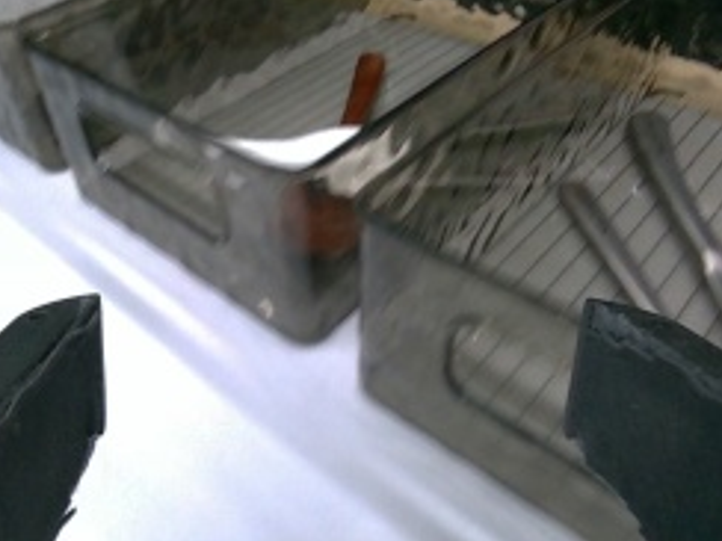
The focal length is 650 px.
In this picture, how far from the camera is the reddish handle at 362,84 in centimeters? 34.9cm
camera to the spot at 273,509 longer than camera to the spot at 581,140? No
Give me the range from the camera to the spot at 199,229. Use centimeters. 22.8cm
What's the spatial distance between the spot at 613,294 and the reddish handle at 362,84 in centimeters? 17.3cm
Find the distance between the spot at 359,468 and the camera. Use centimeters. 19.4cm
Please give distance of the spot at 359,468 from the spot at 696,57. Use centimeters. 27.6cm
